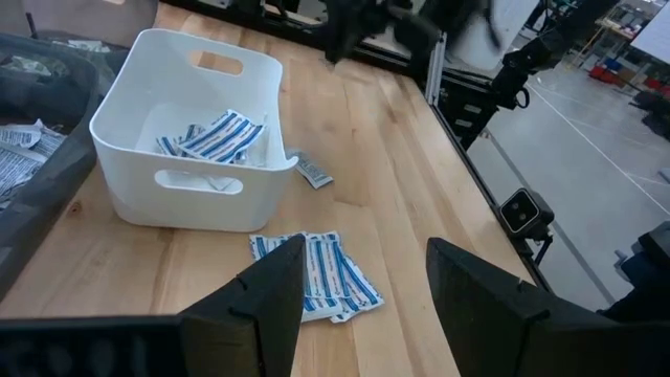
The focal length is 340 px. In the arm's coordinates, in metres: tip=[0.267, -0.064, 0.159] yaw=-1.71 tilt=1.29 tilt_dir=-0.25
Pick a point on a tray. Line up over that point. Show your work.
Tray: pixel (134, 181)
Where the gripper would land: below the image
Offset right in the image ≈ -0.121 m
Offset up in the image ≈ 0.110 m
Image right, in the arm's axes = (cos(yaw), sin(yaw)) = (cos(-1.71), sin(-1.71)) = (-0.139, -0.990)
Image up, in the arm's axes = (-sin(yaw), cos(yaw)) = (0.990, -0.139)
Move = offset right × image right + offset up × image up = -0.121 × (-0.139, -0.990) + 0.110 × (0.990, -0.139) = (0.126, 0.104) m
Goal = tip + move = (0.267, -0.064) + (0.126, 0.104) = (0.393, 0.040) m
Distance to move = √(0.126² + 0.104²) = 0.163 m
Lined up already (within 0.02 m)? 0.163 ≥ 0.02, so no
